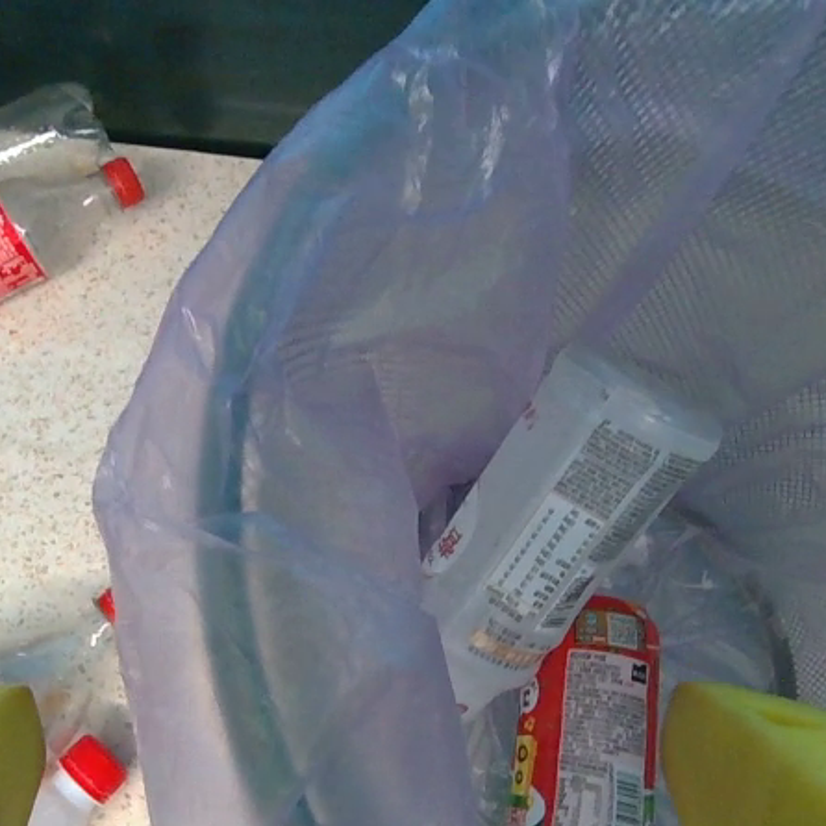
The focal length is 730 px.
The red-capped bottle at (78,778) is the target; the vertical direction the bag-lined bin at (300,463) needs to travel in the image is down.
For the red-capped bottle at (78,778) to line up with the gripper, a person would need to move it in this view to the right.
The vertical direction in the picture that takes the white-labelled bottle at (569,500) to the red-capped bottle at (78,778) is down.
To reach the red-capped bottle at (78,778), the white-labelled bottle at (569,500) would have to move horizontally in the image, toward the left.
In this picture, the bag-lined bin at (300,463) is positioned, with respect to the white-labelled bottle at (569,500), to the left.
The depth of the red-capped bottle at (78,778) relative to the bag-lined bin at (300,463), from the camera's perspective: farther.
